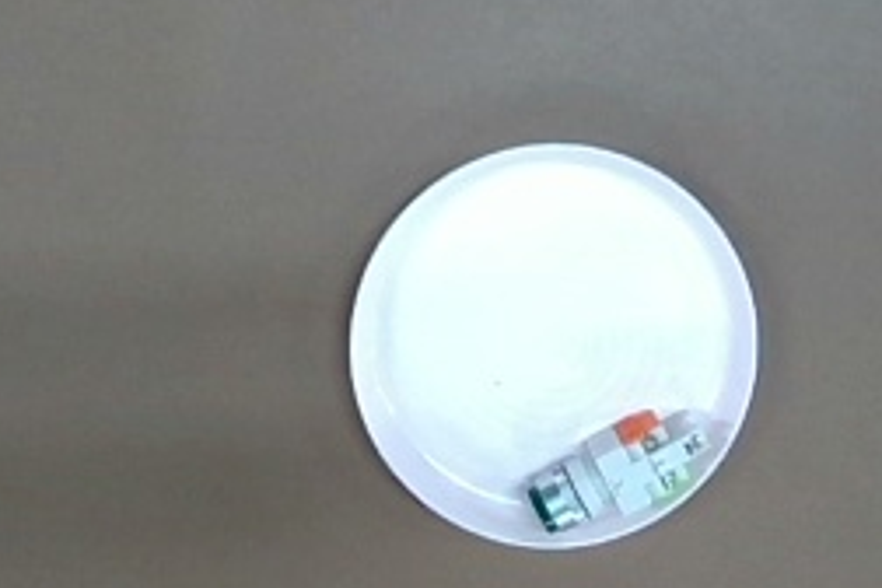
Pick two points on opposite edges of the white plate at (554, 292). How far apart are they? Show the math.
Physical size ≈ 18.5 cm
Edges: (351, 346), (757, 346)
Size in the image = 757 - 351 = 406 px
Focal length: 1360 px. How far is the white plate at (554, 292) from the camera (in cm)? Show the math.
Distance from the camera = focal length · physical size / size in the image = 1360 · 18.5 / 406 = 62.0 cm
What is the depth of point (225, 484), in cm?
63.3
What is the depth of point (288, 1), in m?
0.619
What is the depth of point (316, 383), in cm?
63.1
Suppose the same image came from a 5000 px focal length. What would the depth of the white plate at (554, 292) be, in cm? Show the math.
Distance from the camera = focal length · physical size / size in the image = 5000 · 18.5 / 406 = 227.8 cm
